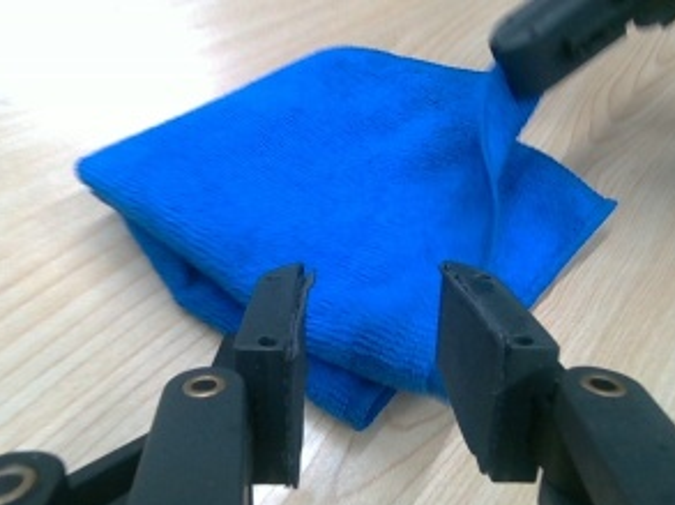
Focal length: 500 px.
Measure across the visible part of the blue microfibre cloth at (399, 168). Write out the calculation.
True span ~ 13.4 cm
Opposite edges: (206, 322), (506, 85)
Span in pixels = sqrt((506 - 206)**2 + (322 - 85)**2) = 382 px
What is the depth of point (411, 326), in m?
0.141
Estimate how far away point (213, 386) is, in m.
0.071
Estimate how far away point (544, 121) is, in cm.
26.9
